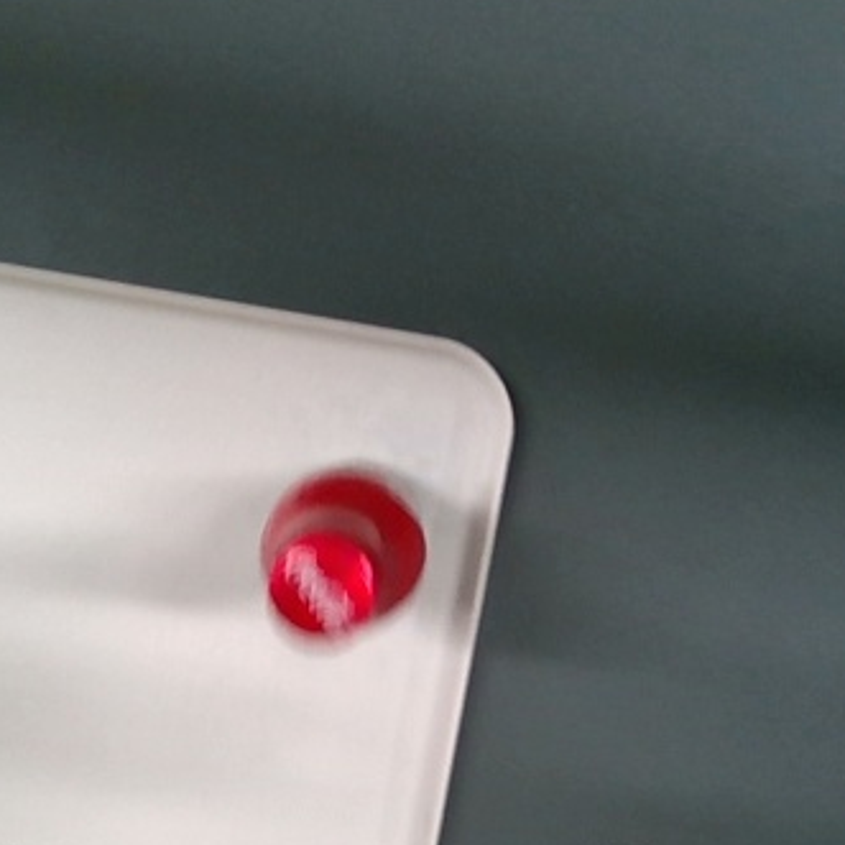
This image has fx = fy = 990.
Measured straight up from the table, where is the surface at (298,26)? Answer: It's 0mm up.
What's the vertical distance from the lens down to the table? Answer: It's 417mm up.
